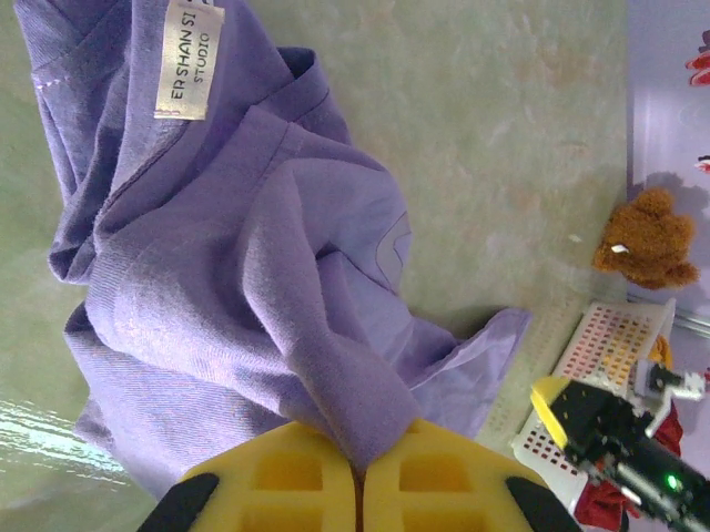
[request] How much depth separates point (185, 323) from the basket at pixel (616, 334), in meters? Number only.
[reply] 0.538
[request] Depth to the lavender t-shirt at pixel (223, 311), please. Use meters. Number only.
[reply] 0.095
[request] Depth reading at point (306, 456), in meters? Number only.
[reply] 0.070
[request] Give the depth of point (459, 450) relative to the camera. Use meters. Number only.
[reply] 0.070
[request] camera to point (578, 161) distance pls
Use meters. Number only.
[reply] 0.490
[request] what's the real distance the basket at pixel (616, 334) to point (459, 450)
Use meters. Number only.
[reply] 0.674
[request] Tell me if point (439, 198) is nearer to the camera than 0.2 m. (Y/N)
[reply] N.
